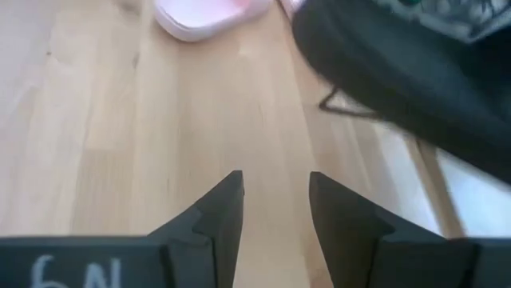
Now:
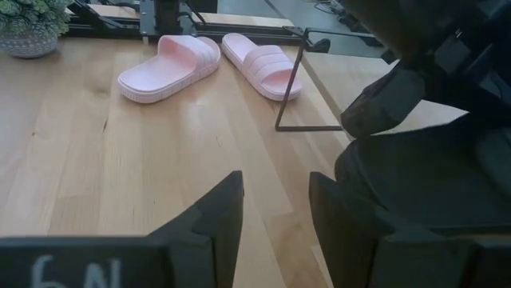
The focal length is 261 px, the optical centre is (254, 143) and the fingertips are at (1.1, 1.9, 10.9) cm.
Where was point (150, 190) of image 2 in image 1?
[186, 155]
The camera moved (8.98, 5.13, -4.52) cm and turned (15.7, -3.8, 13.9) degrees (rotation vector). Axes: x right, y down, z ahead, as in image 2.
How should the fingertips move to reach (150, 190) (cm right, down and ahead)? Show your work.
In image 1: (186, 155)
Lens distortion: small
With the camera's turn undone = (186, 155) rotated by (-15.7, 3.8, -13.9) degrees = (215, 243)
Disparity in x = 215 - 150 = 65 px
Pixels from centre = 215 - 254 = -39 px
Depth = (focal length * move right - pixels from centre * move ahead) / disparity = (261 * 8.98 - (-39) * (-4.52)) / 65 = (2343.78 - 176.28) / 65 = 2167.5 / 65 = 33.3 cm
Right of the camera = (x - centre x) * depth / focal length = (150 - 254) * 33.3 / 261 = -13.3 cm
Down from the camera = (y - centre y) * depth / focal length = (190 - 143) * 33.3 / 261 = 6.0 cm
From the fingertips = (right, down, depth) - fingertips = (-13.3, 6.0, 33.3) - (1.1, 1.9, 10.9) = (-14.4, 4.1, 22.4) cm
Between the fingers? no
